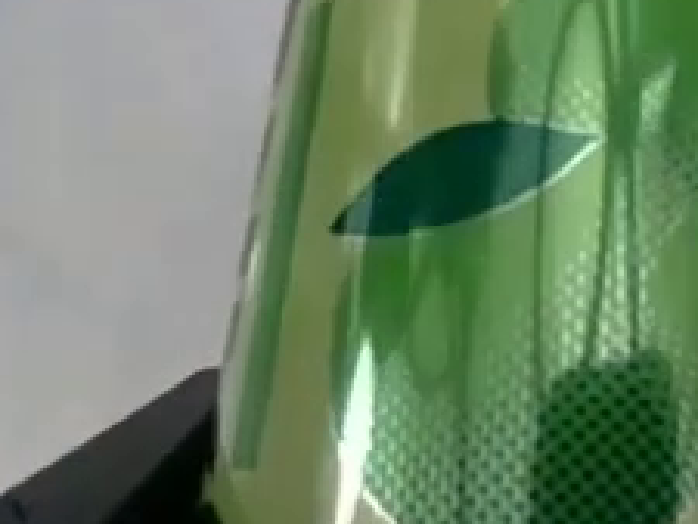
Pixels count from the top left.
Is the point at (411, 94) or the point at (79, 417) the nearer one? the point at (411, 94)
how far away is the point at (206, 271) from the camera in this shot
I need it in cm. about 17.1 cm
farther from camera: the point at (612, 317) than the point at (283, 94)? no
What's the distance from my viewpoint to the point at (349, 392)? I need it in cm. about 6.9 cm
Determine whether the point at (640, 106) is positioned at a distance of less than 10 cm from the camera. yes
